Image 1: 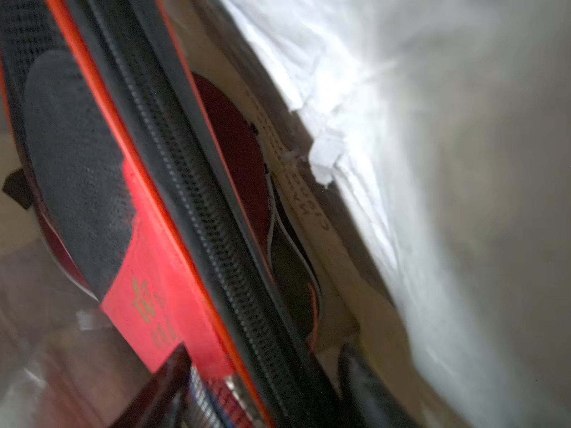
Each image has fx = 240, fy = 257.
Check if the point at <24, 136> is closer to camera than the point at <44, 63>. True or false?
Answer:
false
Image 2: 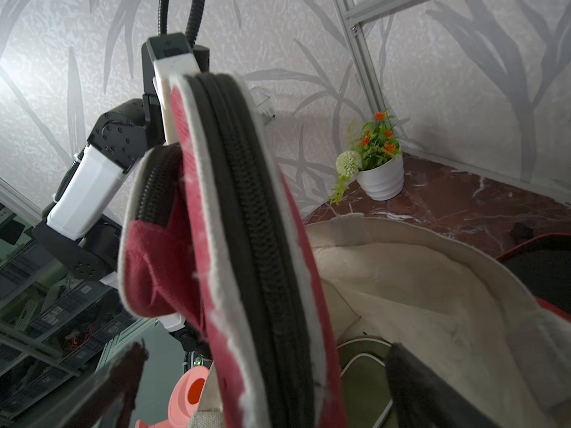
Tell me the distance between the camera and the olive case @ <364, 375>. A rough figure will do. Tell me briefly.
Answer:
0.41m.
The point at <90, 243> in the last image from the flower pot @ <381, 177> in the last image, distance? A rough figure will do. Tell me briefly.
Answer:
approx 0.63m
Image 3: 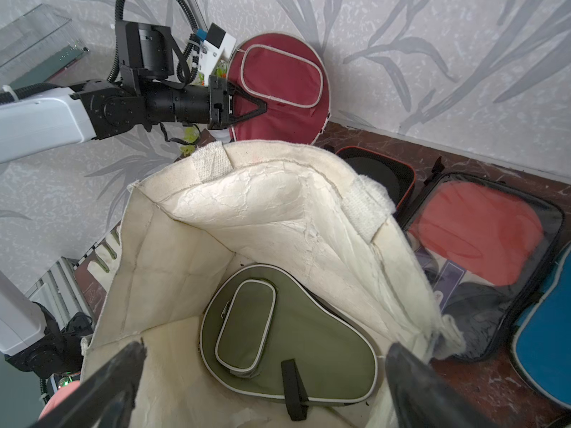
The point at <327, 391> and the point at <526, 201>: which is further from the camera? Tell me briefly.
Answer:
Probably the point at <526, 201>.
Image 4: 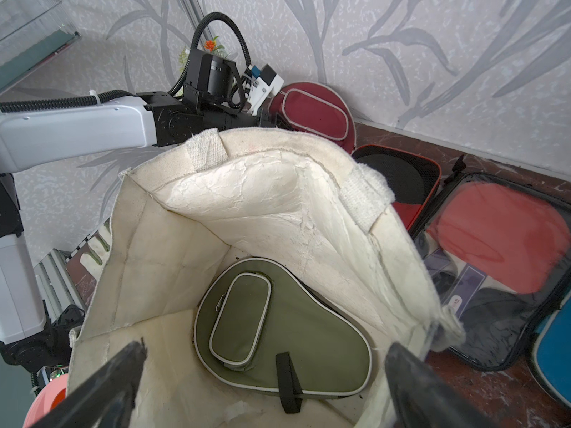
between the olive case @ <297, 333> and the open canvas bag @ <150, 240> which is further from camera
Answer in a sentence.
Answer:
The olive case is further.
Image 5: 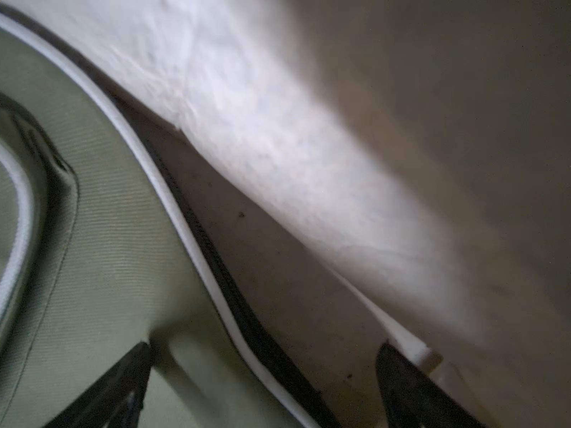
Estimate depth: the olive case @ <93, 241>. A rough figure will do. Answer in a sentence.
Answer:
The olive case @ <93, 241> sits about 0.09m away.
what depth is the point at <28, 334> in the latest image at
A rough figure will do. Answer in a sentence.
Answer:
The point at <28, 334> in the latest image sits about 0.10m away.
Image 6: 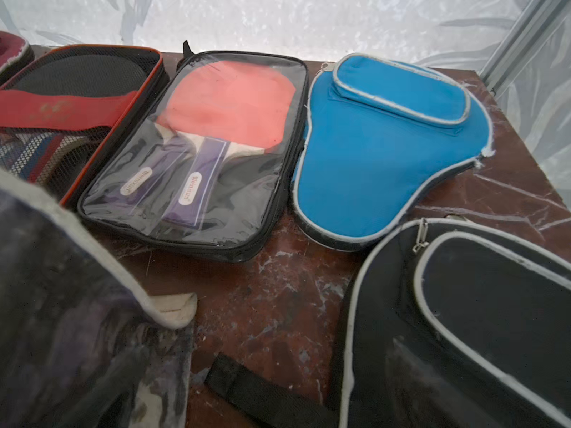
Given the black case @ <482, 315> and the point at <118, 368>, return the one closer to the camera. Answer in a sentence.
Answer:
The point at <118, 368> is in front.
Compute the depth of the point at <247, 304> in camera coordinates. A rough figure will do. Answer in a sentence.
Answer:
I'd say 0.19m.
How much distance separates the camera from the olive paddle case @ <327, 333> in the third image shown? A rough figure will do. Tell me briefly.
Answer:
Close to 0.39m.
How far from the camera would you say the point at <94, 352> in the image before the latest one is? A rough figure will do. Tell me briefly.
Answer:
Somewhere near 0.10m.
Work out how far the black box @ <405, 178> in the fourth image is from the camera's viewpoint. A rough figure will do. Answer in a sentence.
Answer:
It's roughly 0.47m from the lens.
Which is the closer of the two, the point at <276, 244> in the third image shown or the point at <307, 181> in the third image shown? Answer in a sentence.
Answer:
The point at <307, 181> in the third image shown sits closer.
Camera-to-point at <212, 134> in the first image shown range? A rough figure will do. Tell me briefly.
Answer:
Roughly 0.06m from the viewpoint.
